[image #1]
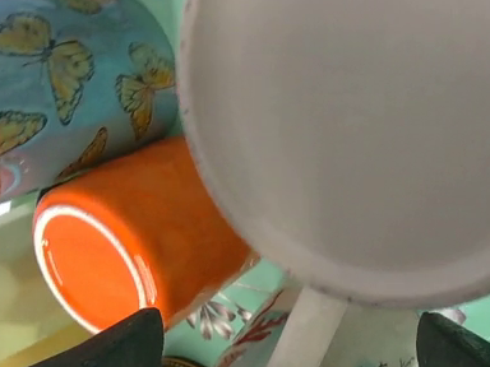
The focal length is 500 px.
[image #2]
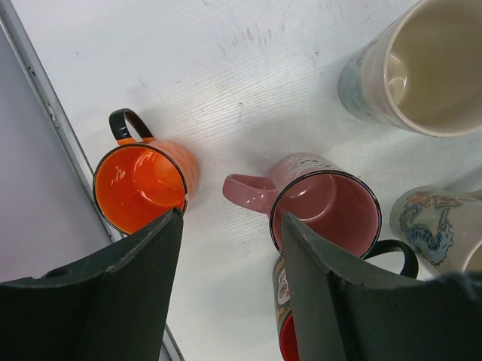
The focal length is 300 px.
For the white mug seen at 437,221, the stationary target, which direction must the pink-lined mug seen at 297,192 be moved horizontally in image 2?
Right.
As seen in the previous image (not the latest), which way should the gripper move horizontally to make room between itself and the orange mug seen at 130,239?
Right.
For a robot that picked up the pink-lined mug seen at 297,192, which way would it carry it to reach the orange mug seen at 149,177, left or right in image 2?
Left.
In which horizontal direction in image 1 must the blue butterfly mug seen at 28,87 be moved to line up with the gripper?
Right.
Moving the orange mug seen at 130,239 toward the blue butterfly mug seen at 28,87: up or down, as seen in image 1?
Up.
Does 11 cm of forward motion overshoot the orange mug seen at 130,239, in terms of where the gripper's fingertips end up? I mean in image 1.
Yes.
